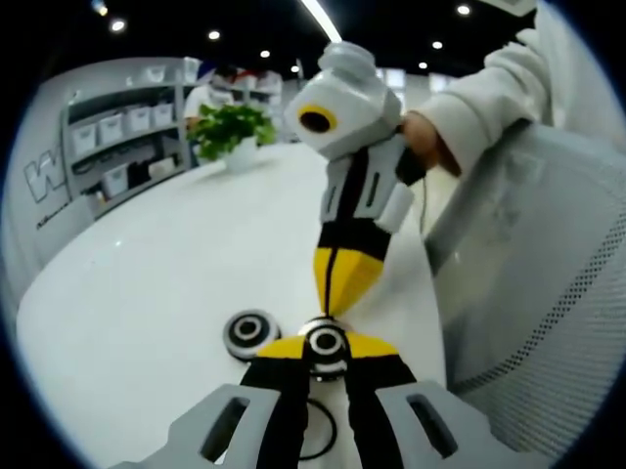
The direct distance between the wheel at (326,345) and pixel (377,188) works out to 0.106m.
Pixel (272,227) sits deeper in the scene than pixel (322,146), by 0.151m.
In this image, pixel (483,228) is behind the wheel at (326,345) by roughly 0.052m.
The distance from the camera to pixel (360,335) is 0.102m.
